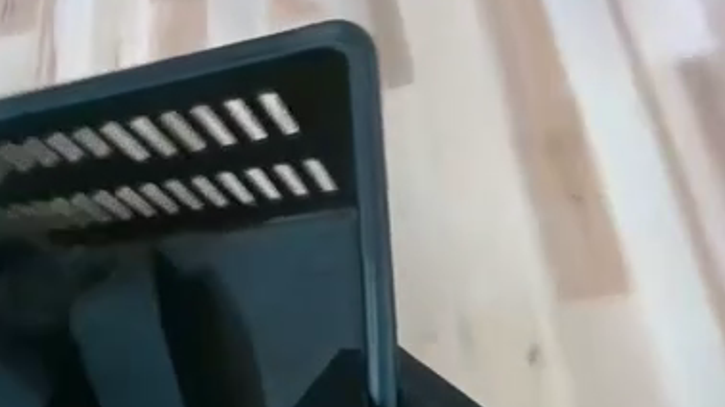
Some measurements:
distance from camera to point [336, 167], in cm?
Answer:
Approx. 13.4 centimetres.
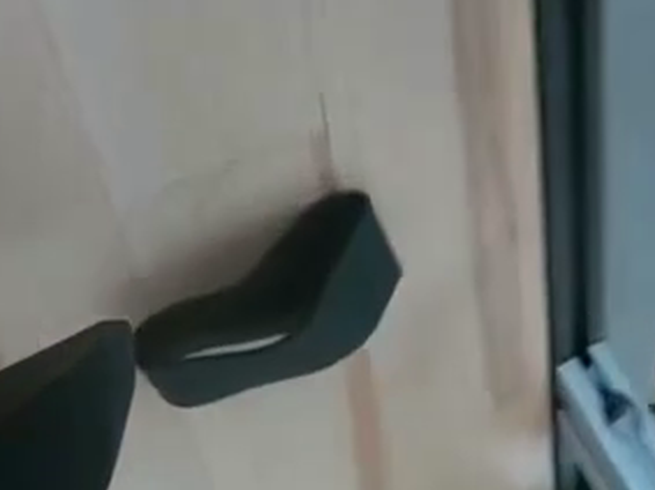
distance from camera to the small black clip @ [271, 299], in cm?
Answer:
Approx. 15.0 centimetres.
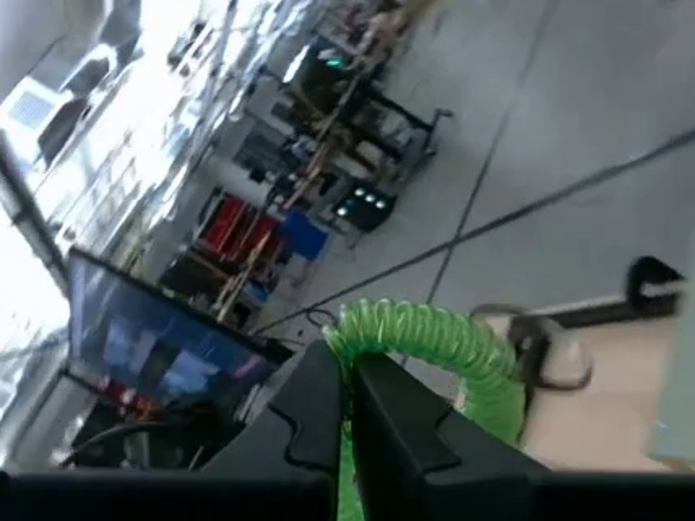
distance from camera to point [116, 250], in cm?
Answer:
Approx. 444.1 centimetres.
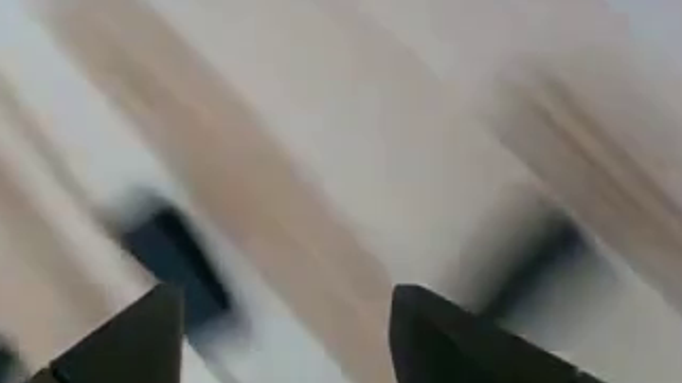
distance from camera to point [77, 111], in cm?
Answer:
Approx. 26.1 centimetres.
